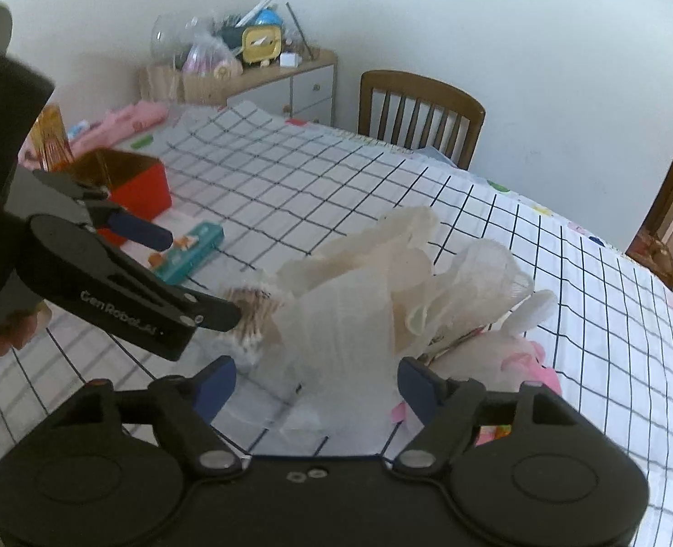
(1) So how far away from us is point 503,326 in this picture? [centimetres] Tell me briefly.
Solution: 19.3 cm, roughly.
(2) Estimate the true distance between point 475,313 and the pink soft toy at 526,360. [centimetres] Tell me briefly.
Solution: Looks like 4.5 cm.
(3) Give me the depth of point 475,313. [centimetres] Answer in a sentence.
Solution: The camera is 19.4 cm from point 475,313.
(4) Pick the nearer of the pink soft toy at 526,360 and point 103,140. Answer in a sentence.
Solution: Pretty sure it's the pink soft toy at 526,360.
(5) What depth would a depth sensor at the camera report for point 347,416? [centimetres] Answer in a sentence.
Solution: Point 347,416 sits about 19.5 cm away.
(6) Depth difference? point 605,314 vs. point 114,257. [centimetres] Answer in a sentence.
Solution: I'd say 18.3 cm.
(7) i need the depth for point 188,440
[centimetres] Answer in a sentence.
Solution: The camera is 5.8 cm from point 188,440.
(8) Between point 188,440 and point 103,140, how far is it? [centimetres] Answer in a sentence.
Solution: It's about 70.8 cm.
